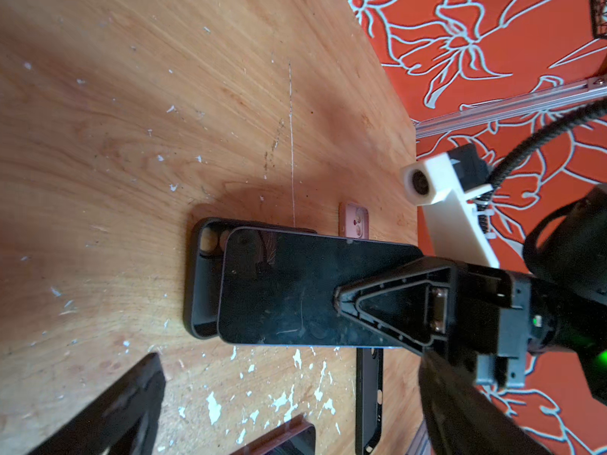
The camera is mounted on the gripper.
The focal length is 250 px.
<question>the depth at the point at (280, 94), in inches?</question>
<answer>9.7in from the camera.</answer>
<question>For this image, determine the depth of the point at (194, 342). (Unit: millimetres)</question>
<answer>Maybe 165mm.</answer>
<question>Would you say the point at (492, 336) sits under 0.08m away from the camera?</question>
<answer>no</answer>
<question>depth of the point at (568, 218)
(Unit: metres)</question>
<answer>Somewhere near 0.199m.</answer>
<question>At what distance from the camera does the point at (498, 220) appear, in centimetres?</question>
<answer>Roughly 68.4cm from the viewpoint.</answer>
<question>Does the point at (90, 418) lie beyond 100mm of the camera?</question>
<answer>no</answer>
